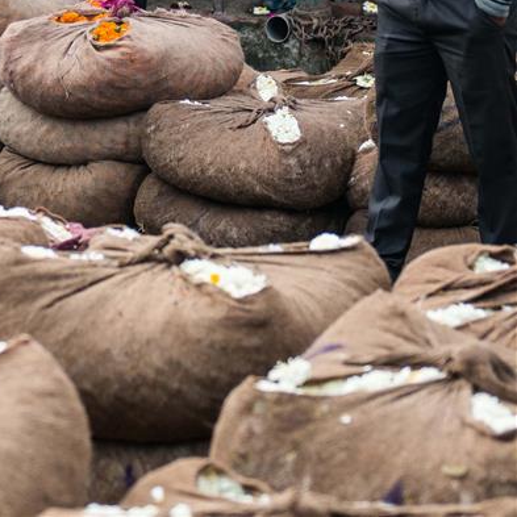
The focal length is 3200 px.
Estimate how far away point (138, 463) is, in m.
6.365
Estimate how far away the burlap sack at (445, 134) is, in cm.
1023.2
